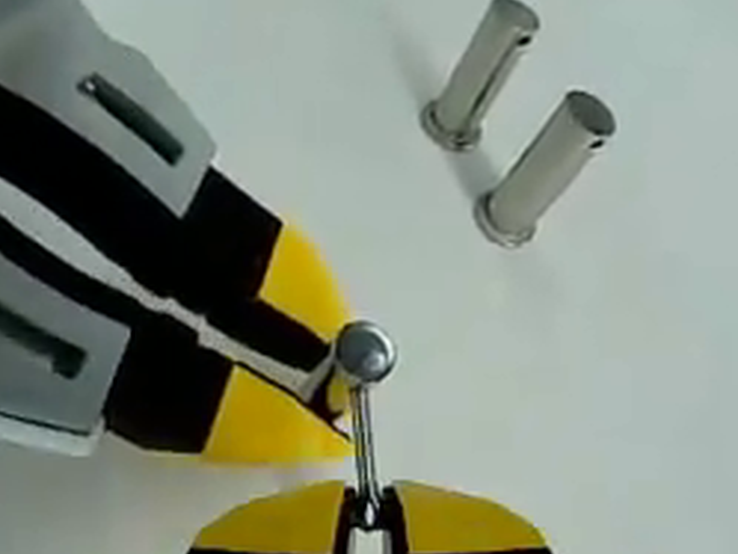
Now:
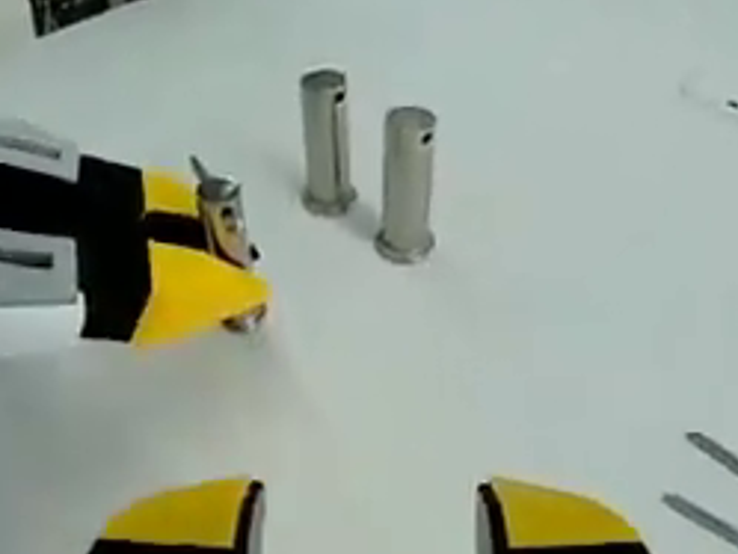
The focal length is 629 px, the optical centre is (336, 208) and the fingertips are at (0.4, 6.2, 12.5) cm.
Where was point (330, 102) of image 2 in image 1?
[512, 40]
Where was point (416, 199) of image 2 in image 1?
[546, 189]
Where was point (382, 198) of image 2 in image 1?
[513, 165]
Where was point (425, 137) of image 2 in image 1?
[596, 143]
